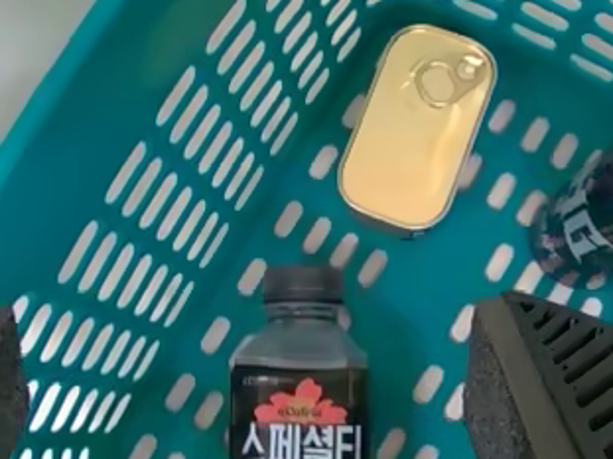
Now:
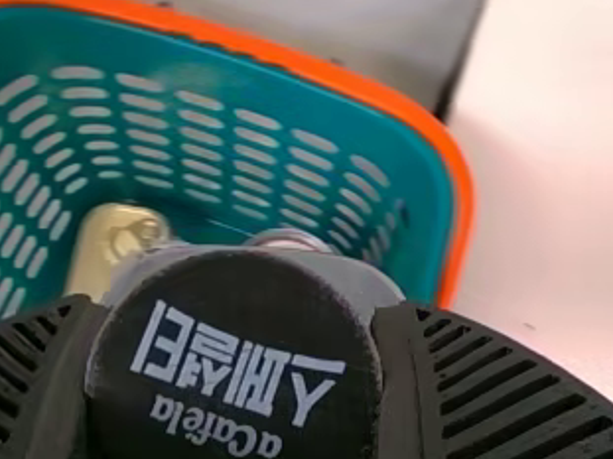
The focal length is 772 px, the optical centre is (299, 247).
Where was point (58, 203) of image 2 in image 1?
[354, 16]
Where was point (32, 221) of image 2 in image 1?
[327, 31]
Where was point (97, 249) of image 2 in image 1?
[400, 80]
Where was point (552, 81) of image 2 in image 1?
out of view
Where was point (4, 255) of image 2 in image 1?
[293, 67]
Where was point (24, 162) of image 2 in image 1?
out of view
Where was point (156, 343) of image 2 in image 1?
moved
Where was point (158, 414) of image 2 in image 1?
moved
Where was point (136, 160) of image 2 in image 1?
out of view
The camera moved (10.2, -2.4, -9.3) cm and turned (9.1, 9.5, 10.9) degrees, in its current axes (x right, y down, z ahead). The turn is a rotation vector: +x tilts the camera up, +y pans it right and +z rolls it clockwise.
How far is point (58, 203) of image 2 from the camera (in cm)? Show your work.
In image 1: (354, 16)
Lens distortion: small
Corrected for the turn = (354, 16) rotated by (-9.1, -9.5, -10.9) degrees = (194, 149)
Shift in x = 194 - 58 = 136 px
Pixels from centre = 194 - 299 = -105 px
Depth = (focal length * move right - pixels from centre * move ahead) / shift = (772 * 10.2 - (-105) * (-9.3)) / 136 = (7874.4 - 976.5) / 136 = 6897.9 / 136 = 50.7 cm
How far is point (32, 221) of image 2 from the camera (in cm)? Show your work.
In image 1: (327, 31)
Lens distortion: small
Corrected for the turn = (327, 31) rotated by (-9.1, -9.5, -10.9) degrees = (171, 167)
Shift in x = 171 - 32 = 139 px
Pixels from centre = 171 - 299 = -128 px
Depth = (focal length * move right - pixels from centre * move ahead) / shift = (772 * 10.2 - (-128) * (-9.3)) / 139 = (7874.4 - 1190.4) / 139 = 6684 / 139 = 48.1 cm
